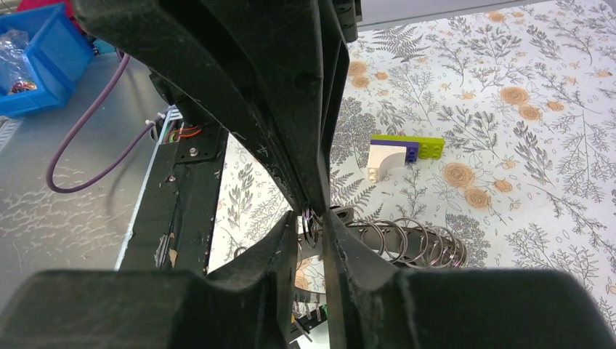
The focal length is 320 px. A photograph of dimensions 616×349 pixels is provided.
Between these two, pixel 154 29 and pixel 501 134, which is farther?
pixel 501 134

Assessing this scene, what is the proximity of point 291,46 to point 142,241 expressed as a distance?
17.14 inches

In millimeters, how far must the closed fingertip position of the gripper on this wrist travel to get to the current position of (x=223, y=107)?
67

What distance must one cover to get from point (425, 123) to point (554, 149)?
17.0 centimetres

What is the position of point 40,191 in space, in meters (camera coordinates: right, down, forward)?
(-0.455, 0.023, 0.522)

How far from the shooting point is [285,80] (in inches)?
3.71

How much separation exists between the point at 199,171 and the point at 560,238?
48.4 centimetres

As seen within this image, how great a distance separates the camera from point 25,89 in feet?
2.097

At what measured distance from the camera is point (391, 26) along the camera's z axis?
63.8cm

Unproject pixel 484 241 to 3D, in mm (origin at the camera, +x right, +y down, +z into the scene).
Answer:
(201, 73, 363)

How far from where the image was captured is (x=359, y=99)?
53.0cm

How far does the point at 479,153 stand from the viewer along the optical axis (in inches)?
17.00

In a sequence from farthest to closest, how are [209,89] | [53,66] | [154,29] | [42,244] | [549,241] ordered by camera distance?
[53,66] > [42,244] > [549,241] > [209,89] > [154,29]

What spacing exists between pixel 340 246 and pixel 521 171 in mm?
411

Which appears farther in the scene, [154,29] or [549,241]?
[549,241]

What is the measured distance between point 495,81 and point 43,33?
853 millimetres

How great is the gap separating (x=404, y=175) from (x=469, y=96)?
7.40 inches

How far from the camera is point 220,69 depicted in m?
0.088

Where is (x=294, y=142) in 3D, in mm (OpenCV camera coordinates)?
(-6, -13, 117)

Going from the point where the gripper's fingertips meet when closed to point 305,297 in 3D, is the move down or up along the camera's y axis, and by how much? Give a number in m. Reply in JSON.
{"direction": "down", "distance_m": 0.118}

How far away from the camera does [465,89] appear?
50.6 centimetres

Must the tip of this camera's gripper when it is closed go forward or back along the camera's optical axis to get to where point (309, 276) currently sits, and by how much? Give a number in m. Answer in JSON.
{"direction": "forward", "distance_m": 0.223}

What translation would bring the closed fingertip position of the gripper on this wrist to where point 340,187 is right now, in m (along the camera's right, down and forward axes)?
(0.041, -0.006, 0.287)

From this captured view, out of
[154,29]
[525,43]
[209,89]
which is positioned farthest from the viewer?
[525,43]

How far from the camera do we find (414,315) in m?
0.033

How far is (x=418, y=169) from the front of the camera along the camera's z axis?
43.3cm
